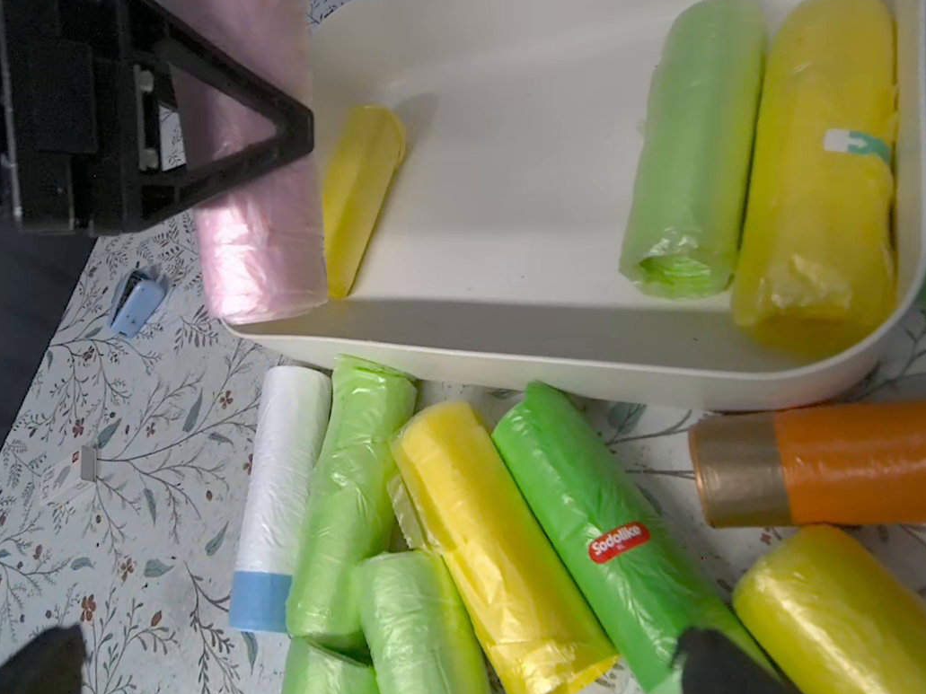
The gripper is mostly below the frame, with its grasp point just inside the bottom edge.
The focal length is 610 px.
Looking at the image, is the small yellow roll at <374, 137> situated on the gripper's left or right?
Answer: Left, judging by the image.
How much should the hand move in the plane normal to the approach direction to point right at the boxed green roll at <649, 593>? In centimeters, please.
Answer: It's 10.1 cm to the right and 10.6 cm down in the gripper's frame.
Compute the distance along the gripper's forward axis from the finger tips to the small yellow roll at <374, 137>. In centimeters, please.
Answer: Roughly 37.4 cm.
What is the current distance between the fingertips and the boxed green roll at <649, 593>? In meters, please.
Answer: 0.180 m, roughly.
